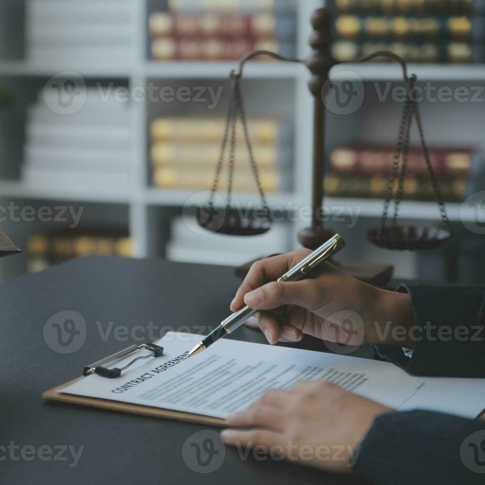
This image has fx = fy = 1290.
How much does the silver pen at <286, 277> measure along its longest side in centimeters?

15.7

Range to the clipboard at <124, 404> in centimeters?

93.6

